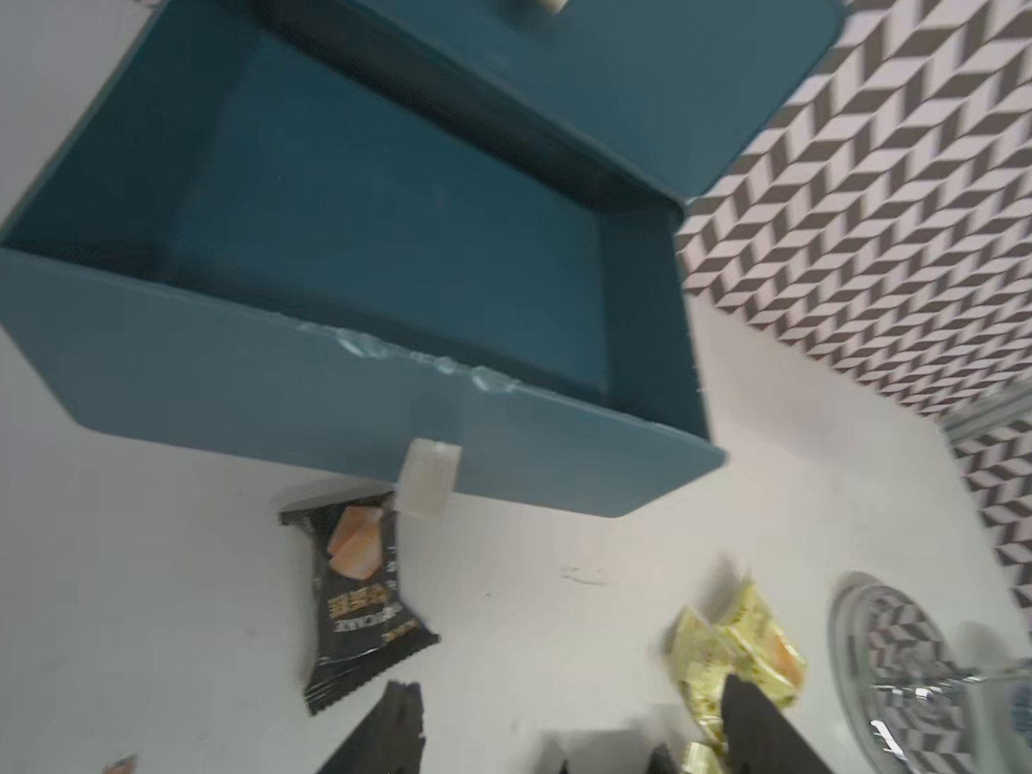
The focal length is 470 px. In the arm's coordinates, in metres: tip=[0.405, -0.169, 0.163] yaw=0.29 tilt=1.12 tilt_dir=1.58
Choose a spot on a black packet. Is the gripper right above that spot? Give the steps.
Black packet: at (369, 631)
Spot straight below the gripper: (360, 718)
Offset right in the picture ~ -0.006 m
Offset up in the picture ~ 0.030 m
Picture right, in the arm's axes = (cos(yaw), sin(yaw)) = (cos(0.29), sin(0.29)) = (0.958, 0.286)
Picture up, in the arm's axes = (-sin(yaw), cos(yaw)) = (-0.286, 0.958)
Move = offset right * picture right + offset up * picture up = -0.006 * (0.958, 0.286) + 0.030 * (-0.286, 0.958) = (-0.014, 0.027) m
New position = tip + move = (0.405, -0.169) + (-0.014, 0.027) = (0.391, -0.142) m
Distance to move = sqrt((-0.014)**2 + 0.027**2) = 0.030 m
Lined up (within 0.02 m)? 0.030 >= 0.02, so no
